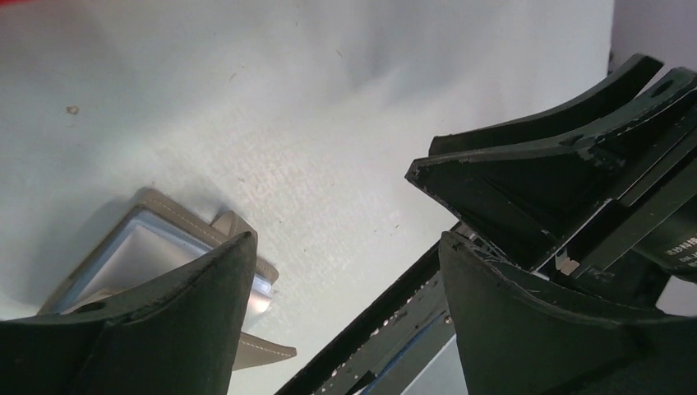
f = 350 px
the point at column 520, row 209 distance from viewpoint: 16.7 centimetres
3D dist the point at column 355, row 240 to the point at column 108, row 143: 18.1 centimetres
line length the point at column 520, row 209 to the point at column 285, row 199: 14.2 centimetres
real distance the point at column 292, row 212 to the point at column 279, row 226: 1.3 centimetres
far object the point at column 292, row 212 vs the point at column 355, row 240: the point at column 355, row 240
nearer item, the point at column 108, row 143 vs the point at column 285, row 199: the point at column 108, row 143
